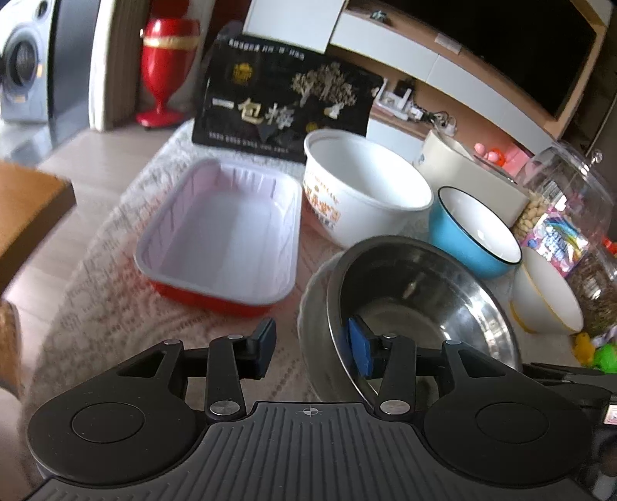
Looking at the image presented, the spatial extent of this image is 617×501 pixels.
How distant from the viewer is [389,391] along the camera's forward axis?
67 mm

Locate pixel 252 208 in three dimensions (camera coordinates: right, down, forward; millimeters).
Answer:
(-61, -49, 301)

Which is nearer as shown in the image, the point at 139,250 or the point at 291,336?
the point at 139,250

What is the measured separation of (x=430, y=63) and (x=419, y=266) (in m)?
1.586

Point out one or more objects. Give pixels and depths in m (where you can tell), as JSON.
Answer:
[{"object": "white bowl", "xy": [312, 320]}, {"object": "red tray", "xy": [219, 238], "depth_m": 0.258}, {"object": "white tub", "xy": [366, 193]}, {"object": "black bag", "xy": [285, 108], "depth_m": 0.347}]

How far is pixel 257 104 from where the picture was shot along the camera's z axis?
336 mm

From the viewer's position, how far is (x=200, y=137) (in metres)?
0.353

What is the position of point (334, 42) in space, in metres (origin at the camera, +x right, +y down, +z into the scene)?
(0.134, -1.122, 1.222)

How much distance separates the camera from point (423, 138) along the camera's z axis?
158.5 centimetres

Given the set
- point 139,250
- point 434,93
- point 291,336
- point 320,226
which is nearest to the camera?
point 139,250

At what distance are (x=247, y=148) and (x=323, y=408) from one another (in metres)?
0.371

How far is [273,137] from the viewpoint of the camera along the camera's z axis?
1.211ft

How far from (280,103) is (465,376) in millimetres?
369

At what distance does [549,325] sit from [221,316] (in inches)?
14.45

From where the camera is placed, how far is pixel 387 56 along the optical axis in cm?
125.9

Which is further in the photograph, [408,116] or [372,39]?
[408,116]

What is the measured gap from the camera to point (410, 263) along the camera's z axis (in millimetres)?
243

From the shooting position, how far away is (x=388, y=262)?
0.231m
